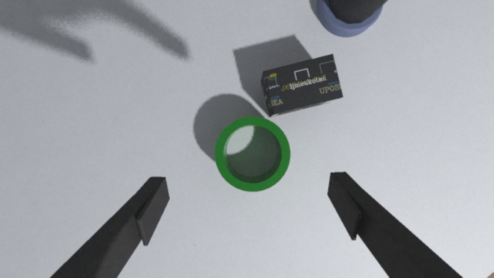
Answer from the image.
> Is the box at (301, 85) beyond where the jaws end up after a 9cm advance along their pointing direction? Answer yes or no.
yes
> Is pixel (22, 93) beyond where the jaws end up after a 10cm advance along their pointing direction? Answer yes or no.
yes
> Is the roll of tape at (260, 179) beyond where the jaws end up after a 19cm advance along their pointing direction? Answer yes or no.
no
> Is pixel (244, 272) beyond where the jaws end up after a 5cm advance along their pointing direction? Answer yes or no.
yes
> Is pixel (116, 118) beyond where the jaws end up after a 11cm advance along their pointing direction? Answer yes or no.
yes
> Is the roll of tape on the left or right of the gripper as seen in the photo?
right
